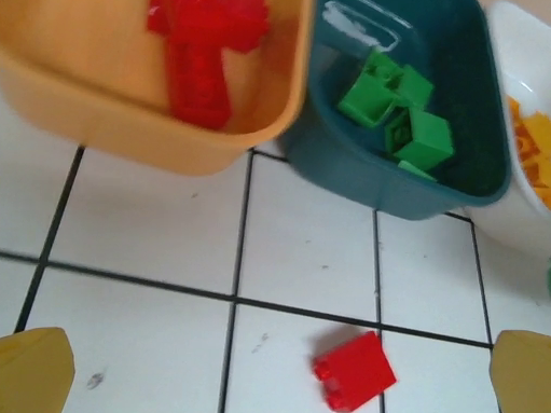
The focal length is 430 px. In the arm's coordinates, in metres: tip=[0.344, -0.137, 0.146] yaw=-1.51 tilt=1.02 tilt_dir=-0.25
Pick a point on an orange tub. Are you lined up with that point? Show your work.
Orange tub: at (53, 4)
Where the gripper would land, going straight down: (148, 386)
Error right in the image ≈ -0.089 m
Error up in the image ≈ 0.209 m
Image right, in the arm's axes = (cos(yaw), sin(yaw)) = (cos(-1.51), sin(-1.51)) = (0.061, -0.998)
Image up, in the arm's axes = (-sin(yaw), cos(yaw)) = (0.998, 0.061)
Move = error right * image right + error up * image up = -0.089 * (0.061, -0.998) + 0.209 * (0.998, 0.061) = (0.203, 0.102) m
Goal = tip + move = (0.344, -0.137) + (0.203, 0.102) = (0.547, -0.035) m
Length of the move = sqrt(0.203^2 + 0.102^2) = 0.227 m
Lined up (within 0.02 m)? 0.227 >= 0.02, so no
